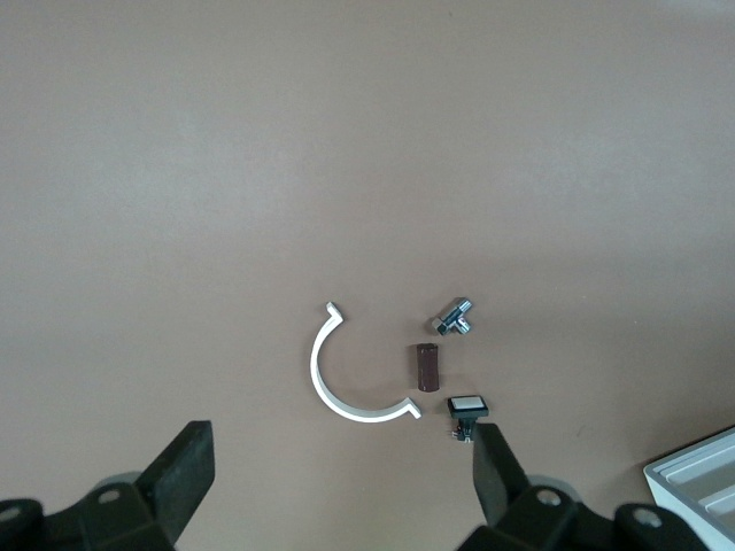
how far is point (643, 139) from the white curved clamp at (332, 398) in real life
(Unit: inches)
Answer:
21.6 in
From the camera, how far is the white curved clamp at (332, 398) in inches?
Answer:
24.1 in
Could you tell me how far apart point (500, 86) and point (132, 180) really are in inches?
Answer:
19.3 in
Less than 11 in between the lens and point (97, 66)?
Answer:
no
